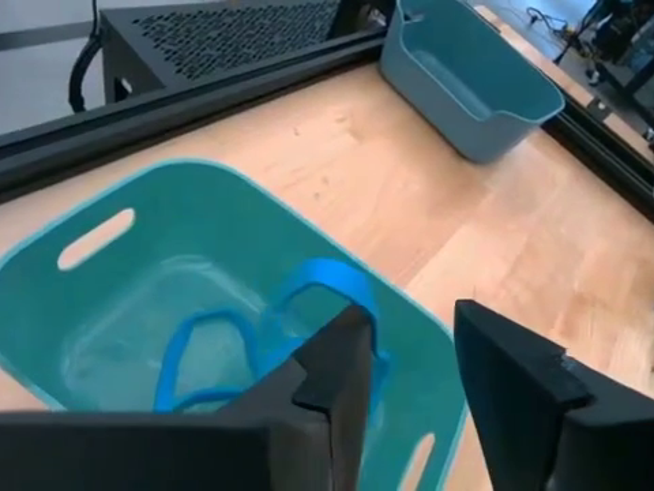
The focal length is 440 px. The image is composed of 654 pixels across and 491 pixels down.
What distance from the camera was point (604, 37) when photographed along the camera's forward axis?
3099 mm

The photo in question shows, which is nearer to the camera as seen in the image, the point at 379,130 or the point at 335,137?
the point at 335,137

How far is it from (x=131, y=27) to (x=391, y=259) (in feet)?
2.221

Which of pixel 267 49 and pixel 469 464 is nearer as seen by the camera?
pixel 469 464

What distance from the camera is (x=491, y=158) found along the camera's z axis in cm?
36.1

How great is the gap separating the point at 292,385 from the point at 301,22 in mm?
978

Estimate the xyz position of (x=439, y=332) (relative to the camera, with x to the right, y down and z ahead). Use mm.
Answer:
(47, 36, 180)

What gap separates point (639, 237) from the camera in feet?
1.298

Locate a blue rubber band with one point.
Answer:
(329, 284)

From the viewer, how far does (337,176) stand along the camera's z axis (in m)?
0.300

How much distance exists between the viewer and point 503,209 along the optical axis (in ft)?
1.131

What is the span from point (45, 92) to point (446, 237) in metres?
1.454

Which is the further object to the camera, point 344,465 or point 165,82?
point 165,82

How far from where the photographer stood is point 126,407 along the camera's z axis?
0.179 m

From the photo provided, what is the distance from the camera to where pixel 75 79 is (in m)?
1.065

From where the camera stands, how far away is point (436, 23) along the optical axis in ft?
1.341

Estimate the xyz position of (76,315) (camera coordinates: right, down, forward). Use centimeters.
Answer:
(-9.8, 2.8, 18.3)

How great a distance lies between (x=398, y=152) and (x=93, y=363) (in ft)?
0.802
